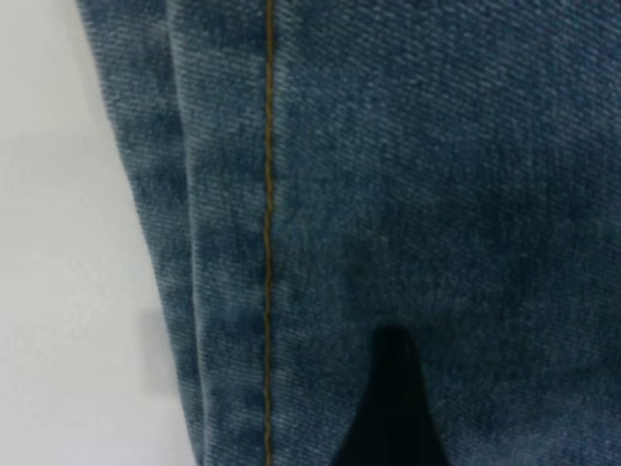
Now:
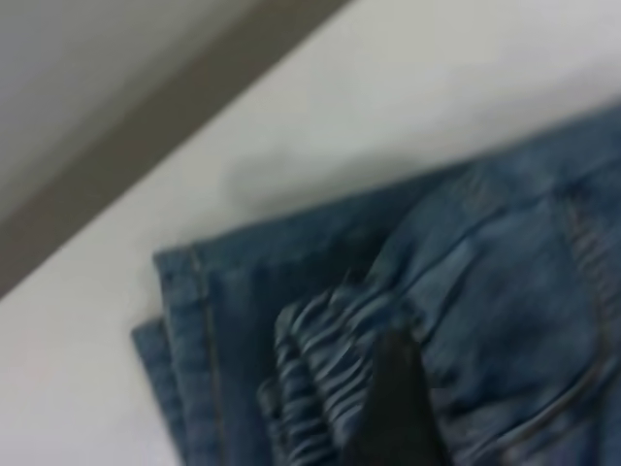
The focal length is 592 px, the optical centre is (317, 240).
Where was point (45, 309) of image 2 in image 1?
out of view
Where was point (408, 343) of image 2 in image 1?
on the gripper
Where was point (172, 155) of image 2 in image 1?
out of view
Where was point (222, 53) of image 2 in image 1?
out of view
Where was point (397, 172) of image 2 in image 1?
out of view
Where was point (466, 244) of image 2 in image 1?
out of view
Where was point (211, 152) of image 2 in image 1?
out of view
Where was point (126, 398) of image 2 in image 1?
[19, 46]
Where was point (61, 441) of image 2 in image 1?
out of view
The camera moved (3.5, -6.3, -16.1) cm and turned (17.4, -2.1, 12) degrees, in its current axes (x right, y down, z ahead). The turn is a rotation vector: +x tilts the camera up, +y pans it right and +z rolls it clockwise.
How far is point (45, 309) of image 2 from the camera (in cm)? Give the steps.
Match in image 1: out of view, so can't triangulate
Estimated depth ≈ 27.8 cm
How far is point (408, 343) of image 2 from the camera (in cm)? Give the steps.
Match in image 1: it moves with the camera, so can't triangulate
Estimated depth ≈ 11.7 cm
